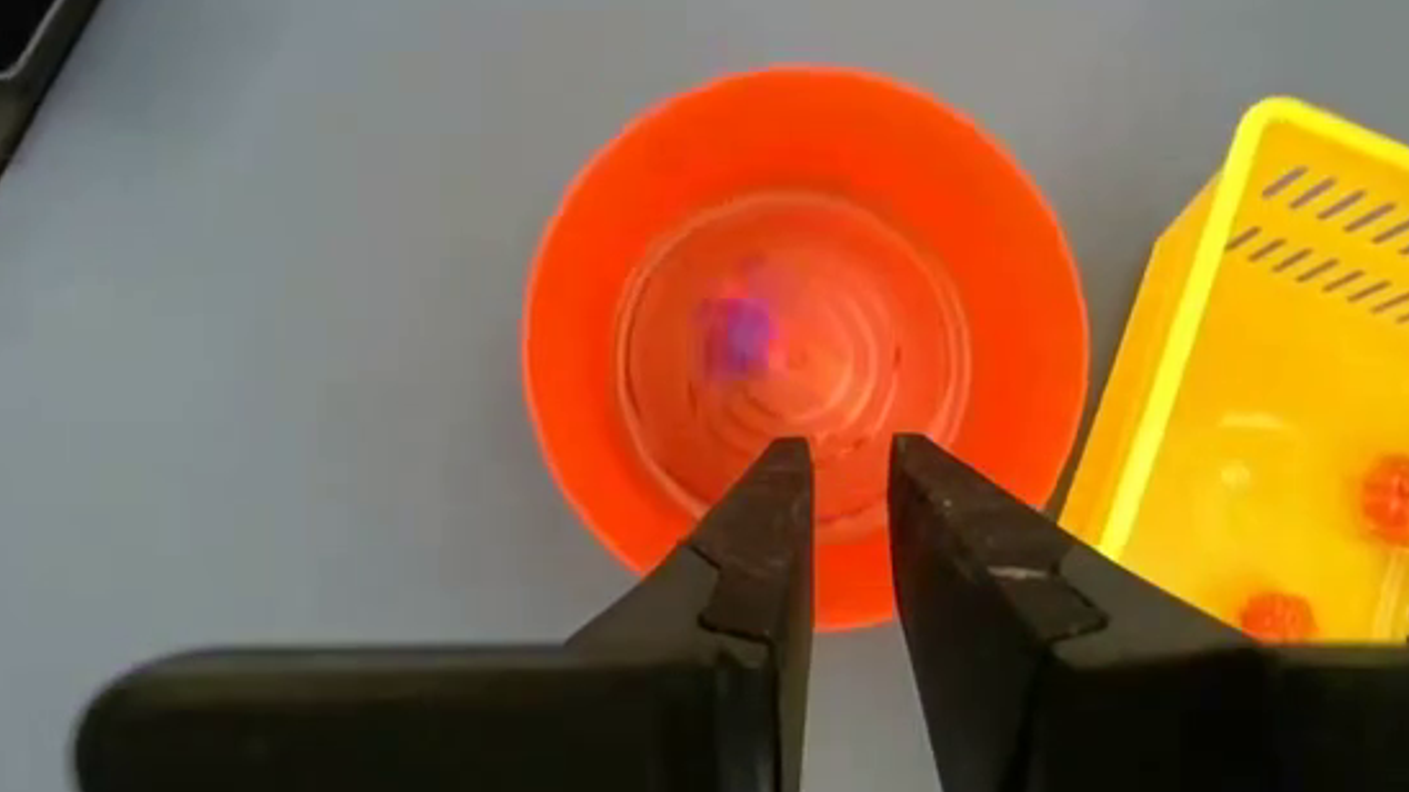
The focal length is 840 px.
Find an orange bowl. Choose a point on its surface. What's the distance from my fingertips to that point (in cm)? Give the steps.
Where the fingertips would meet: pixel (843, 493), depth ≈ 10.9 cm
Orange bowl: pixel (806, 273), depth ≈ 21.5 cm
Ahead = object depth - fingertip depth = 21.5 - 10.9 = 10.6 cm
Right of the fingertips ≈ 0.1 cm
Down from the fingertips ≈ -3.8 cm
Distance = √(ahead² + right² + down²) = √(10.6² + 0.1² + (-3.8)²) = 11.3 cm
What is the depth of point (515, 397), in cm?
21.1
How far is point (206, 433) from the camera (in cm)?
20.5
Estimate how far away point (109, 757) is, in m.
0.036
